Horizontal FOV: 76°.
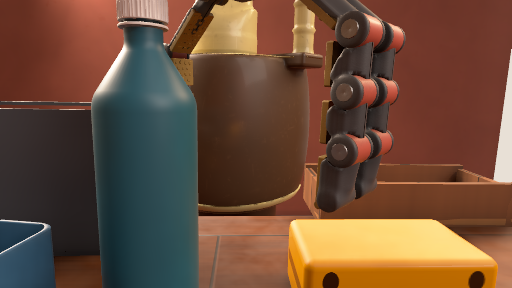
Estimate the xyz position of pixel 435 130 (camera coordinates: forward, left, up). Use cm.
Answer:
(243.9, -132.4, 10.0)

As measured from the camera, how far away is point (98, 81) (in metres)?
2.277

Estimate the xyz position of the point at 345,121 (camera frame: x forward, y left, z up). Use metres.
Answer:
(0.145, -0.039, 0.010)

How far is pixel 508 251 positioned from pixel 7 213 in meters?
0.460

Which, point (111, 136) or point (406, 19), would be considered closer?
point (111, 136)

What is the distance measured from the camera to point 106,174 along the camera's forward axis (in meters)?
0.179

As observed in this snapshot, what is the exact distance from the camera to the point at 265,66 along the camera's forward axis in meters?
0.675

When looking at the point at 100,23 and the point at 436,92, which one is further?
the point at 436,92

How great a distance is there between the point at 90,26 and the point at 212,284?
241.0 centimetres

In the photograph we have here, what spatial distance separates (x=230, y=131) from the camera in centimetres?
66.1

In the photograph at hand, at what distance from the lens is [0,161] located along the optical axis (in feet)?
0.915

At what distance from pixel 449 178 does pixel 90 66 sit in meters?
2.351

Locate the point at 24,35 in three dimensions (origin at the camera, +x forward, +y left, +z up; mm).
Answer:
(2208, 1546, 725)

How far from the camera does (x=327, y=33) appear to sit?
7.520 ft

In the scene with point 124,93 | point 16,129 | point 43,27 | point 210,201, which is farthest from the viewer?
point 43,27

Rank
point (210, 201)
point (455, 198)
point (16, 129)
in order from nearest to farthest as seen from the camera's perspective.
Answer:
point (16, 129)
point (455, 198)
point (210, 201)

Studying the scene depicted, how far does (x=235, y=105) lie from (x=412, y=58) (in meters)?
2.112

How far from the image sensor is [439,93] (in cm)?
239.5

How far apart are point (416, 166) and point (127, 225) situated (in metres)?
0.401

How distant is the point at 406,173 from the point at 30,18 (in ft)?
8.478

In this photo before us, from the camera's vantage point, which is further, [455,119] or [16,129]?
[455,119]

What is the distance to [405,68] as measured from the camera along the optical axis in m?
2.355

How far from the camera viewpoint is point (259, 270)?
27.6 cm
